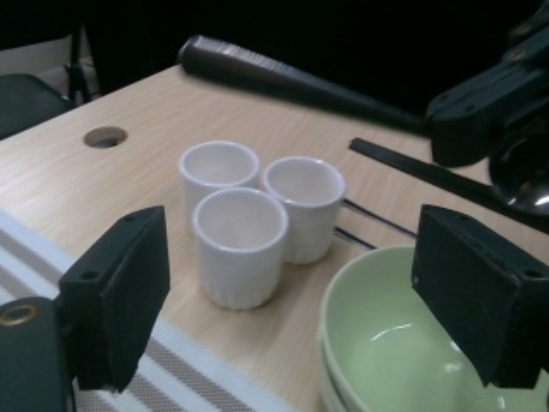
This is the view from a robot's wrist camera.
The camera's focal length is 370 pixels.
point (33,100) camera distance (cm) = 94.6
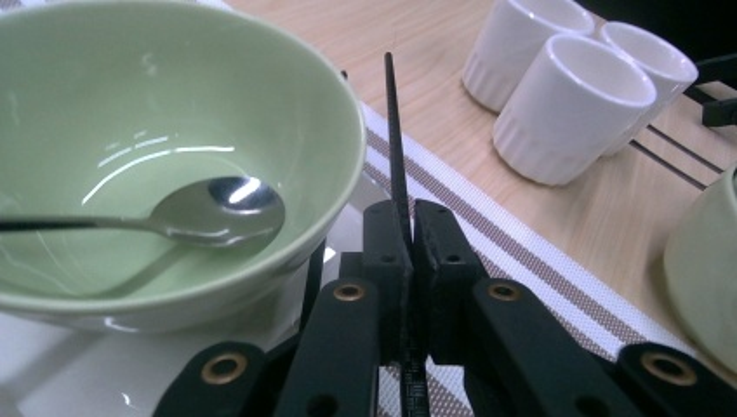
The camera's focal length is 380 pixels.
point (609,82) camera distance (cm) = 22.1
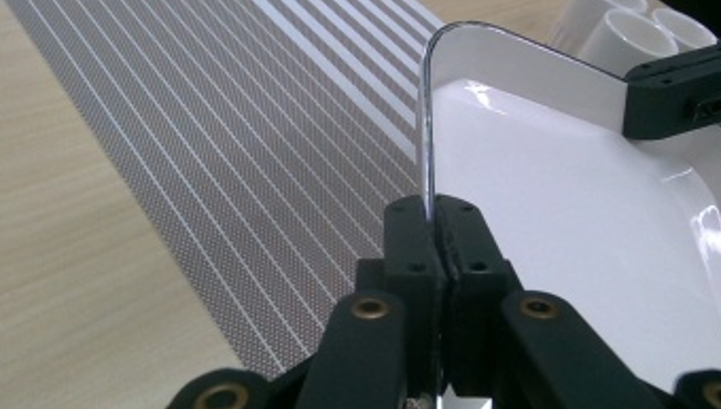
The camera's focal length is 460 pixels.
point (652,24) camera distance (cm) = 36.4
